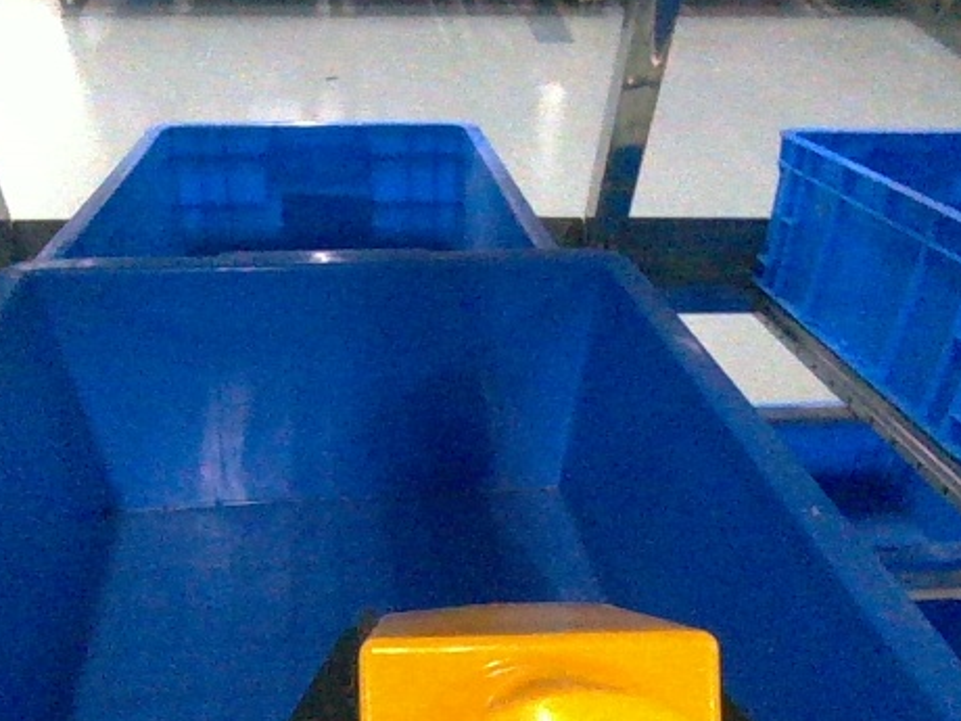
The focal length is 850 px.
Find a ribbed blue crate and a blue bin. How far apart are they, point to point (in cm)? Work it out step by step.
Ribbed blue crate: at (918, 245), depth ≈ 68.3 cm
Blue bin: at (199, 191), depth ≈ 87.7 cm
Offset across the image ≈ 64.5 cm
Depth offset = 87.7 − 68.3 = 19.4 cm
Total distance = √(offset across the image² + depth offset²) = √(64.5² + 19.4²) = 67.4 cm
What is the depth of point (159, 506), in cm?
56.4
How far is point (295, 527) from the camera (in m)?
0.552
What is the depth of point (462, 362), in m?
0.528
